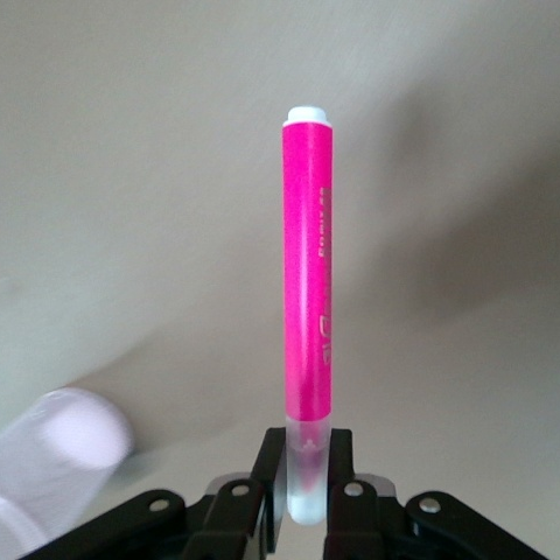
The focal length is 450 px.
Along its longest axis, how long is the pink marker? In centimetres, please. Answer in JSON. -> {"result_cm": 12.7}
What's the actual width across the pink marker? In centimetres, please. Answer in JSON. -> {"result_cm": 1.3}
